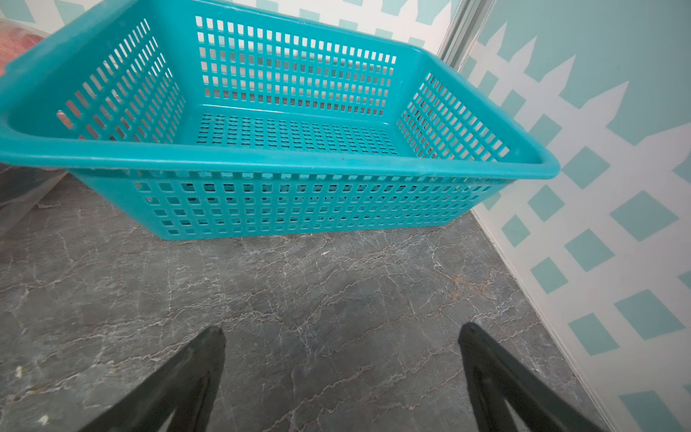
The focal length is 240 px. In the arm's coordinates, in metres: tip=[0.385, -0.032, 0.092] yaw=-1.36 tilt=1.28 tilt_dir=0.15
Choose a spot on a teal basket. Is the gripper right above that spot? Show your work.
Teal basket: pixel (262, 157)
Going straight down, the gripper lands at: (313, 397)
Error right in the picture ≈ -0.047 m
Error up in the picture ≈ 0.067 m
Picture right, in the arm's axes = (cos(yaw), sin(yaw)) = (cos(-1.36), sin(-1.36)) = (0.209, -0.978)
Picture up, in the arm's axes = (-sin(yaw), cos(yaw)) = (0.978, 0.209)
Move = error right * picture right + error up * picture up = -0.047 * (0.209, -0.978) + 0.067 * (0.978, 0.209) = (0.056, 0.060) m
Target = tip + move = (0.385, -0.032) + (0.056, 0.060) = (0.441, 0.028) m
Distance to move = sqrt(0.056^2 + 0.060^2) = 0.082 m
Lined up (within 0.02 m)? 0.082 >= 0.02, so no
